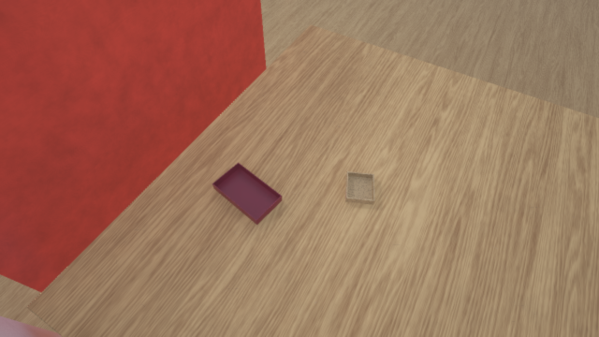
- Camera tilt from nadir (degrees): 36 degrees
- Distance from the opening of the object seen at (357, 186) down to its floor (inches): 0.6 in
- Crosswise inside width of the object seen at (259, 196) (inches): 3.6 in
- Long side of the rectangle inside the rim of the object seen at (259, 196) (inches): 6.4 in
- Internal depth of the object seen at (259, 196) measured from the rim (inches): 0.9 in
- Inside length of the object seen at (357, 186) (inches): 3.2 in
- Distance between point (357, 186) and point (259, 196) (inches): 10.7 in
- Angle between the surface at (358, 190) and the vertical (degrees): 90 degrees
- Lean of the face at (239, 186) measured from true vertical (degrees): 90 degrees
